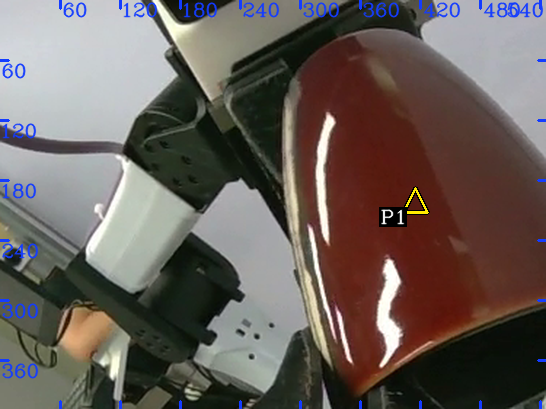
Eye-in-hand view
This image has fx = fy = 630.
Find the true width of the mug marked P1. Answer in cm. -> 5.5 cm
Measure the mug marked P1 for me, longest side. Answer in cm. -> 9.8 cm
